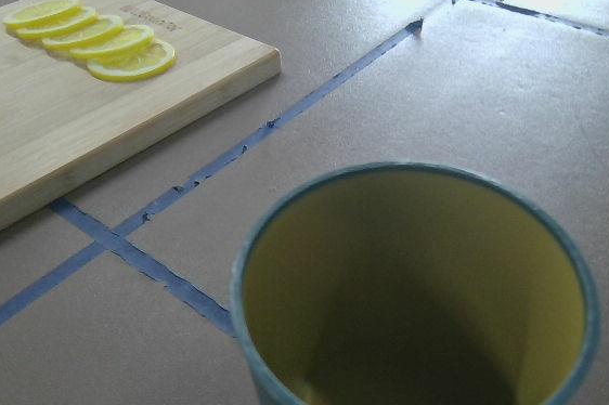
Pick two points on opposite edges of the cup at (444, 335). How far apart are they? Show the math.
Actual size: about 7.6 cm
Opposite edges: (237, 335), (597, 335)
Apparent size = 597 - 237 = 360 px
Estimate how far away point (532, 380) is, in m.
0.140
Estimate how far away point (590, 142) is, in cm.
31.1
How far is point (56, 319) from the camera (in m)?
0.222
